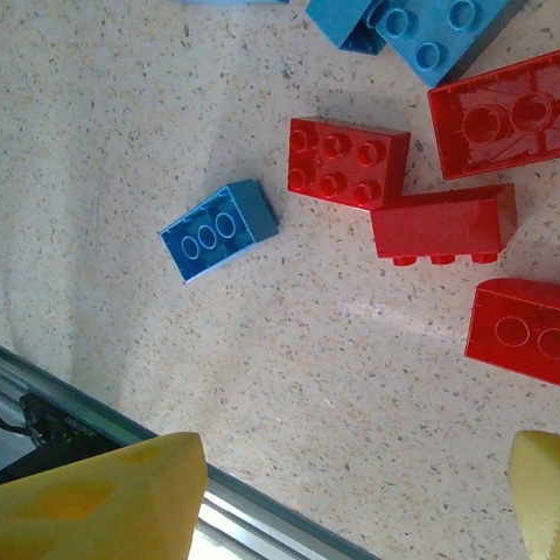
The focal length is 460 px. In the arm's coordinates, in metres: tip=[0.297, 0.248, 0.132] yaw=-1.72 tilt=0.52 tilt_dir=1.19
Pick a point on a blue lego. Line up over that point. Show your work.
Blue lego: at (224, 226)
Where the gripper would land: (480, 297)
Gap right in the image: about -0.131 m
Gap up in the image: about 0.014 m
Image right, in the arm's axes = (cos(yaw), sin(yaw)) = (cos(-1.72), sin(-1.72)) = (-0.149, -0.989)
Image up, in the arm's axes = (-sin(yaw), cos(yaw)) = (0.989, -0.149)
Move = gap right * image right + gap up * image up = -0.131 * (-0.149, -0.989) + 0.014 * (0.989, -0.149) = (0.033, 0.127) m
Target = tip + move = (0.297, 0.248) + (0.033, 0.127) = (0.330, 0.375) m
Length of the move = sqrt(0.033^2 + 0.127^2) = 0.131 m
Lined up to begin with (within 0.02 m)? 0.131 >= 0.02, so no
